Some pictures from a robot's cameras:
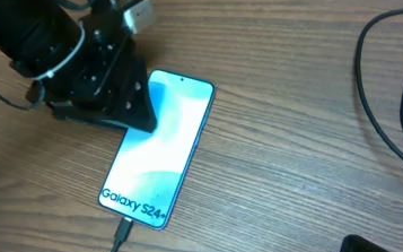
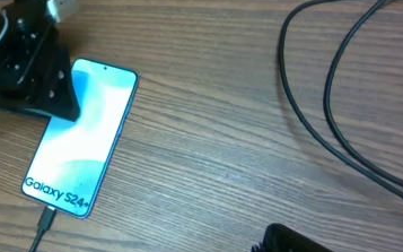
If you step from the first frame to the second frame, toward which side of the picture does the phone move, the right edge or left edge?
left edge
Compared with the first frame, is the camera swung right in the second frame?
yes
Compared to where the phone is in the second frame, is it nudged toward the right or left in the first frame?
right
